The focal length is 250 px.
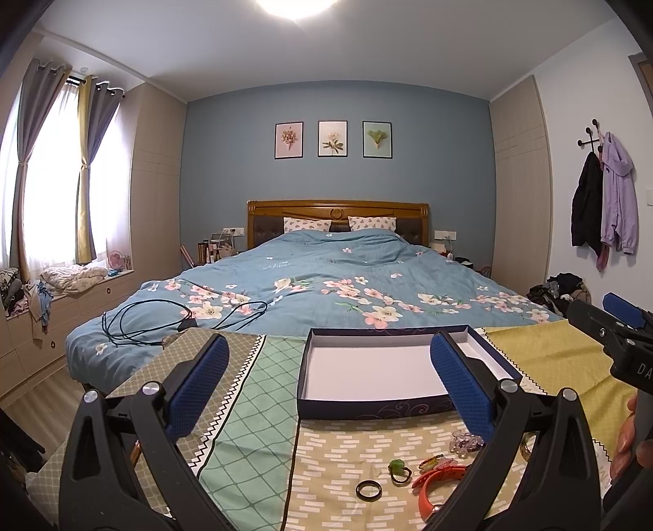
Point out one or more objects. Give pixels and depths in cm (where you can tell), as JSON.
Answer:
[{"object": "black cable", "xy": [163, 319]}, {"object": "shallow dark blue box", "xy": [367, 404], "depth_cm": 24.1}, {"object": "bed", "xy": [326, 286], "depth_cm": 89.7}, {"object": "orange band", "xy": [432, 486]}, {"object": "green ring", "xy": [398, 469]}, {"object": "crystal bracelet", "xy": [465, 440]}]

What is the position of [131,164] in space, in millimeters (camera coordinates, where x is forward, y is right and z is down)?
(1666, -1851, -920)

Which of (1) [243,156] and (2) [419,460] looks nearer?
(2) [419,460]

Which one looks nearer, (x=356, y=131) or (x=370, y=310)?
(x=370, y=310)

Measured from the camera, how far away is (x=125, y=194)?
5.628 feet

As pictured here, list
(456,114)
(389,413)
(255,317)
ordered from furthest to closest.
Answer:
1. (456,114)
2. (255,317)
3. (389,413)

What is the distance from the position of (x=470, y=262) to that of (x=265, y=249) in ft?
6.93

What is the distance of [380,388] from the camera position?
304 millimetres

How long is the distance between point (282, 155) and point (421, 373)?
98.40 inches

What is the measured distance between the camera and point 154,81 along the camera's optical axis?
1.57 m

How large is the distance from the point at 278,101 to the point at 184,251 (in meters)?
2.02

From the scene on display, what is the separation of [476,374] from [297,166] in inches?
101.36

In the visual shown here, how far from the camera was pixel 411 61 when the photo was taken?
1.68m

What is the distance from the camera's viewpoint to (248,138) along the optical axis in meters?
2.38

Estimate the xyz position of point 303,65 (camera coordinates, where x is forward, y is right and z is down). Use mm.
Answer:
(1873, -255, -1917)

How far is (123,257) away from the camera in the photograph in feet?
5.99

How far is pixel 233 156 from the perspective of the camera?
2.42 m

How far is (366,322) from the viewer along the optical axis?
64.0cm
